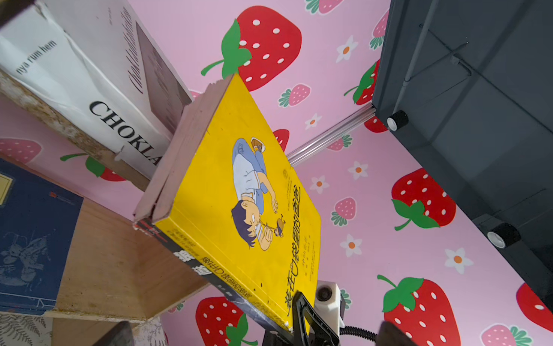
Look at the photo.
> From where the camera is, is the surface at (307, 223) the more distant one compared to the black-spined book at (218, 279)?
Yes
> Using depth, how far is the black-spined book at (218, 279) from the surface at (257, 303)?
The segment joining the black-spined book at (218, 279) and the surface at (257, 303) has a length of 4.5 cm.
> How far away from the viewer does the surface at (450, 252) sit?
From the lens, the surface at (450, 252) is about 70.9 cm away.
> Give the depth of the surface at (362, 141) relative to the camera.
From the lens, the surface at (362, 141) is about 89.6 cm away.
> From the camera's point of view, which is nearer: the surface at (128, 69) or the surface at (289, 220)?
Comparing how far the surface at (128, 69) and the surface at (289, 220) are from the camera, the nearer is the surface at (128, 69).
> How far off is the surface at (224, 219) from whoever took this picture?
Measured from the camera, the surface at (224, 219) is 16.5 cm away.
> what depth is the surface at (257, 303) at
The range from the camera to the surface at (257, 303) is 18.7 cm.
